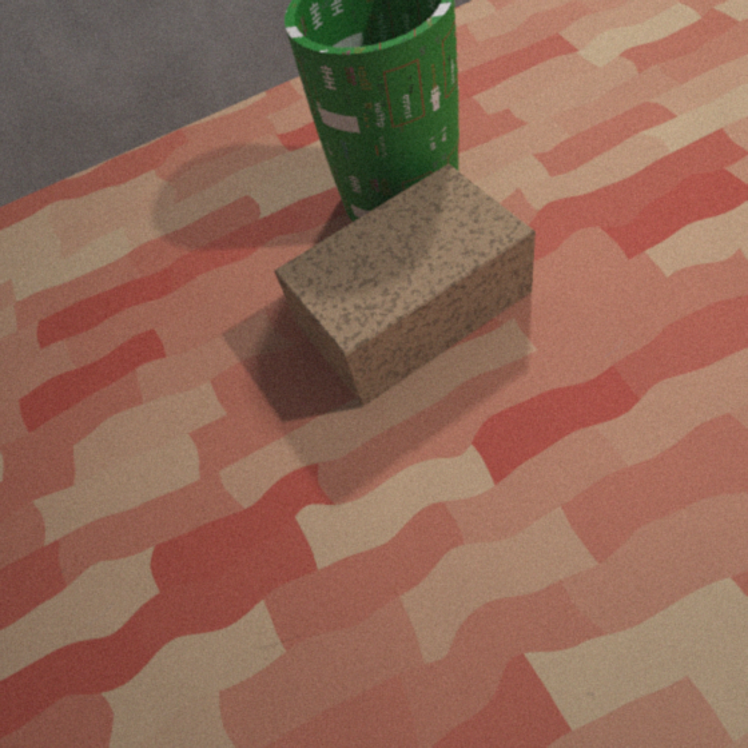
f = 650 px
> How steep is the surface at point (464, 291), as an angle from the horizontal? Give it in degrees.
Approximately 90°
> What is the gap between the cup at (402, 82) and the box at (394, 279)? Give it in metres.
Approximately 0.005 m
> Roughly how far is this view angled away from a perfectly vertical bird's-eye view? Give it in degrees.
Approximately 34°
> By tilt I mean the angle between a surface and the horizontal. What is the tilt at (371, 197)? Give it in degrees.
Approximately 86°
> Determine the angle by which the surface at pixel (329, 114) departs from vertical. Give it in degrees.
Approximately 1°
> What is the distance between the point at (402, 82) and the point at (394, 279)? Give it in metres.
Approximately 0.080 m
